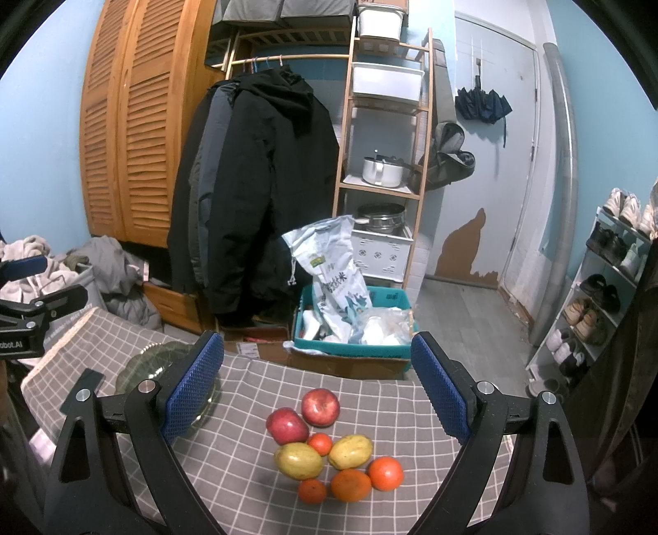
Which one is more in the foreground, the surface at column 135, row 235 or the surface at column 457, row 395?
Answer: the surface at column 457, row 395
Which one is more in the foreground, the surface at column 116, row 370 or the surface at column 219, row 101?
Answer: the surface at column 116, row 370
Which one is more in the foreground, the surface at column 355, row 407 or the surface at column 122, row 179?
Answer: the surface at column 355, row 407
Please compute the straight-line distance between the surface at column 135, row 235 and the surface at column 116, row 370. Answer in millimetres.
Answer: 644 mm
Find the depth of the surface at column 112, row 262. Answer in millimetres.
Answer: 764 mm
